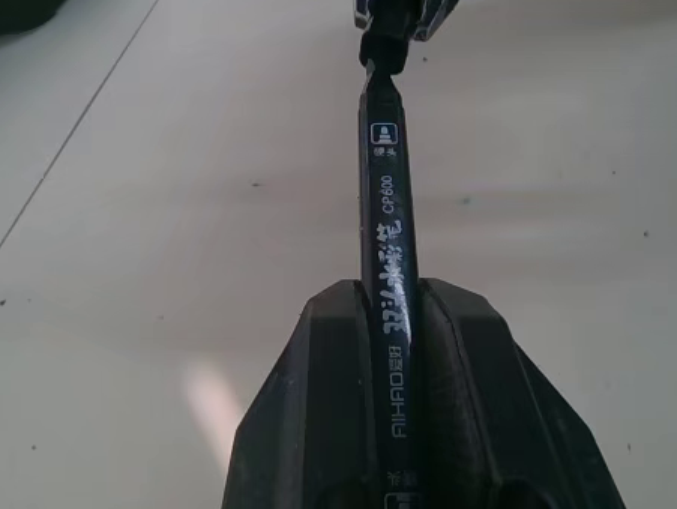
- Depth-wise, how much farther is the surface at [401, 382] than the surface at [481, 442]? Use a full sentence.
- The depth gap between the surface at [481, 442] and the farther surface at [401, 382] is 0.021 m.
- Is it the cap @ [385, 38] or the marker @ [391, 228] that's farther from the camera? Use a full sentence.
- Seen from the camera, of the cap @ [385, 38] and the marker @ [391, 228] the further one is the cap.
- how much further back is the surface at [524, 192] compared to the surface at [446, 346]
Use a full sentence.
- Depth-wise, the surface at [524, 192] exceeds the surface at [446, 346] by 0.117 m.
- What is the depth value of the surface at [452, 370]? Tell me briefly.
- The camera depth at the surface at [452, 370] is 0.070 m.
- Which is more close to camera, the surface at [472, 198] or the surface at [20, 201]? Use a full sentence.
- Depth-wise, of the surface at [472, 198] and the surface at [20, 201], the nearer is the surface at [472, 198].
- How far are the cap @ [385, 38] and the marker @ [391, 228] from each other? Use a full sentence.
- Measured point to point, the cap @ [385, 38] and the marker @ [391, 228] are 0.047 m apart.
